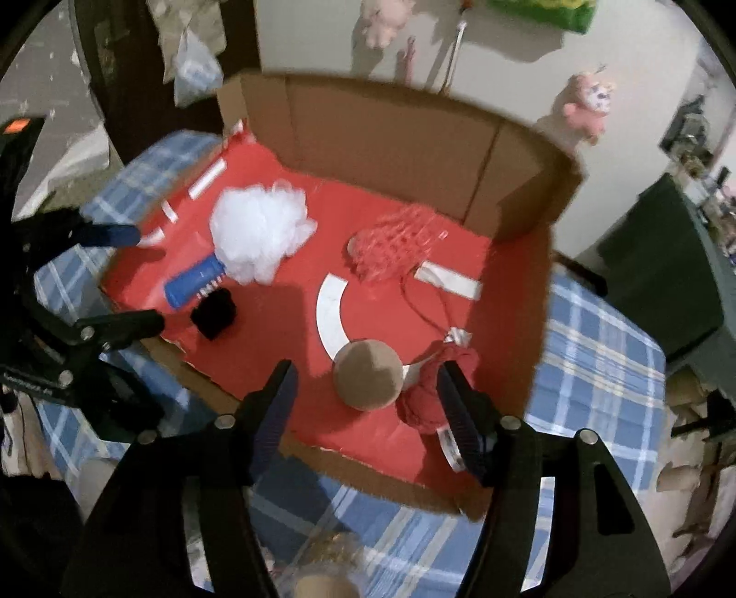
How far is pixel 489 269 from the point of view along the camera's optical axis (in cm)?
26.9

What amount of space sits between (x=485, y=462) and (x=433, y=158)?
0.252 metres

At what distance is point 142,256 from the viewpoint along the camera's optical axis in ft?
0.737

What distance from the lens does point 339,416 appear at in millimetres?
199

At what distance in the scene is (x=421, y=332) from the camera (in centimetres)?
23.6

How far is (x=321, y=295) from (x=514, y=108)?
1.031 m

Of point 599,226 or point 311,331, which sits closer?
point 311,331

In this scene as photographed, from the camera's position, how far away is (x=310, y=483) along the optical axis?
0.573 ft

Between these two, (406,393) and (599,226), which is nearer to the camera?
(406,393)

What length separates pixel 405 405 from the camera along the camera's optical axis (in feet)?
0.633

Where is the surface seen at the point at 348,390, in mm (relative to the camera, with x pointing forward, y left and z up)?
(203, 13, -72)

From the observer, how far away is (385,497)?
139 mm

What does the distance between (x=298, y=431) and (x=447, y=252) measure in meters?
0.215

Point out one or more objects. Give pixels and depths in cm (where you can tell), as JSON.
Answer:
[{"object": "clear container", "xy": [322, 566]}, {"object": "red pom-pom", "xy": [426, 396], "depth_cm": 18.3}, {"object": "thin red cord", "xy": [421, 311]}, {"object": "tan ball", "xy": [368, 375], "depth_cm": 20.7}, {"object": "blue roll", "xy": [193, 282], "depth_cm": 23.7}, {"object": "blue plaid cloth", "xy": [594, 350], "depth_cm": 23.0}]

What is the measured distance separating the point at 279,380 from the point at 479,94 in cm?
112.4

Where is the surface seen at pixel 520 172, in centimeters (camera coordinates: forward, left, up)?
(20.8, -13.7, 10.7)

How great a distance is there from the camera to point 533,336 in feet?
0.550

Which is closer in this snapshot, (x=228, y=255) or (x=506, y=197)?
(x=228, y=255)
